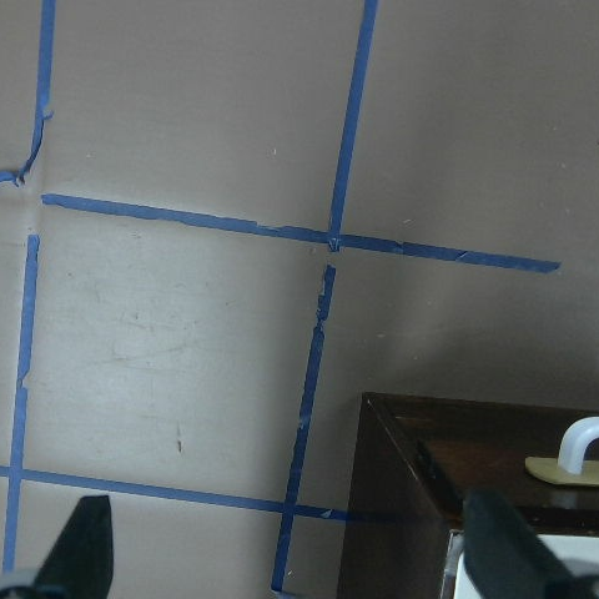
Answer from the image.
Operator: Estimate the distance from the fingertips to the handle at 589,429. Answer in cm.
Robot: 26.0
